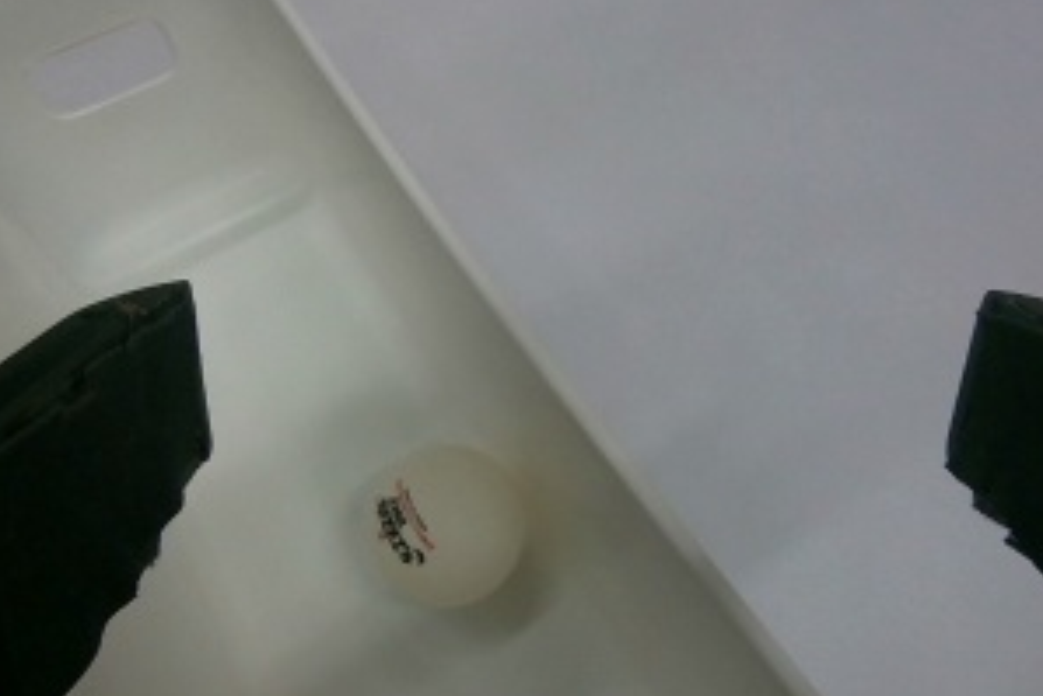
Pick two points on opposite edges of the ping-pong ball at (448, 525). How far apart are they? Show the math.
Real span ~ 4.1 cm
Edges: (378, 561), (515, 492)
Apparent span = sqrt((515 - 378)**2 + (561 - 492)**2) = 153 px
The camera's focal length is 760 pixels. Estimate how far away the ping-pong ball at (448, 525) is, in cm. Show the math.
Depth = focal length * real span / apparent span = 760 * 4.1 / 153 = 20.4 cm
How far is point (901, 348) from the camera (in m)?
0.24
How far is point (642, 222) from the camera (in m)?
0.27
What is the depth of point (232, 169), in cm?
27.1
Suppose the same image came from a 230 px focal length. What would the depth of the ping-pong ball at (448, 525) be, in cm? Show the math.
Depth = focal length * real span / apparent span = 230 * 4.1 / 153 = 6.2 cm
